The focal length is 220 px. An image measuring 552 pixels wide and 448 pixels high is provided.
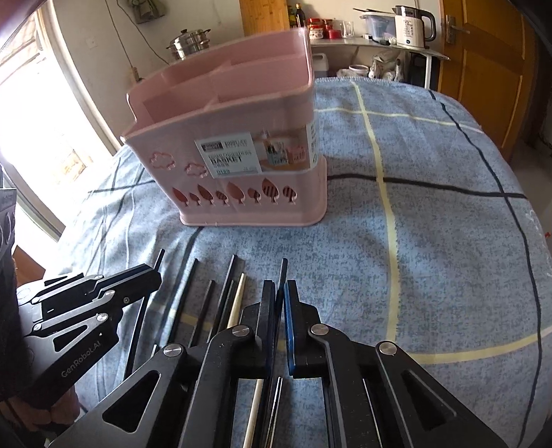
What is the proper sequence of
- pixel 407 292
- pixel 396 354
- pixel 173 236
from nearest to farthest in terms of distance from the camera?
pixel 396 354
pixel 407 292
pixel 173 236

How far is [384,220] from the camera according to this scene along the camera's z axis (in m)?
0.161

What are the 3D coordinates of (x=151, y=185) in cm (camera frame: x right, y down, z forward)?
(-17.3, -5.5, 26.5)

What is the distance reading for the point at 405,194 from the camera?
172 mm

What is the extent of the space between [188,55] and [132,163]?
1.127m

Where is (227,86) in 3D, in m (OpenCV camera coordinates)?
(-0.035, -0.100, 0.134)

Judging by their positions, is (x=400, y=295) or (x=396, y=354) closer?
(x=396, y=354)

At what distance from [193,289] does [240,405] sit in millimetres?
97

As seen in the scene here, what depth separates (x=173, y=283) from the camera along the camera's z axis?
0.553 feet

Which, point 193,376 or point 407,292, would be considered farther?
point 407,292

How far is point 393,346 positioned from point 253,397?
0.097 metres

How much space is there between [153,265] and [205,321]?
83mm

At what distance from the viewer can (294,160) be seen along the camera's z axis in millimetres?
133

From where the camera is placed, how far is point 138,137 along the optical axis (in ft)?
0.411

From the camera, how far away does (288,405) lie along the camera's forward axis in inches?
3.91

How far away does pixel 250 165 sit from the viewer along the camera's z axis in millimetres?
140

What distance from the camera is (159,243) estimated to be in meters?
0.198

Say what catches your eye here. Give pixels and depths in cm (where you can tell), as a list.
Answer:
- blue checked cloth (438,242): 13.7 cm
- white kettle (413,26)
